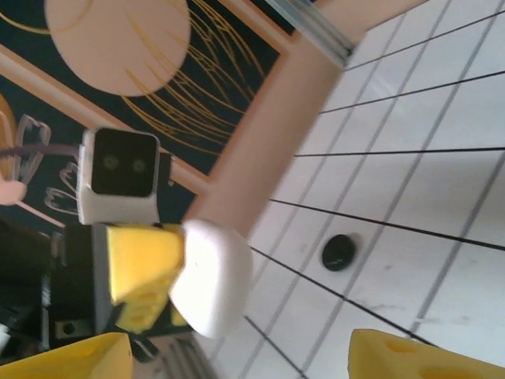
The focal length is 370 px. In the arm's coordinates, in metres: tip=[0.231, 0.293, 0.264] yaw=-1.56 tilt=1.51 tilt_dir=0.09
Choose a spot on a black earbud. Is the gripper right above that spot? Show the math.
Black earbud: at (338, 251)
Going straight down, the gripper lands: below the picture
Gap right in the picture ≈ -0.080 m
Gap up in the picture ≈ 0.293 m
Picture right, in the arm's axes = (cos(yaw), sin(yaw)) = (cos(-1.56), sin(-1.56)) = (0.011, -1.000)
Picture up, in the arm's axes = (-sin(yaw), cos(yaw)) = (1.000, 0.011)
Move = gap right × picture right + gap up × picture up = -0.080 × (0.011, -1.000) + 0.293 × (1.000, 0.011) = (0.292, 0.083) m
Goal = tip + move = (0.231, 0.293) + (0.292, 0.083) = (0.523, 0.376) m
Length of the move = √(0.292² + 0.083²) = 0.304 m
Lined up (within 0.02 m)? 0.304 ≥ 0.02, so no
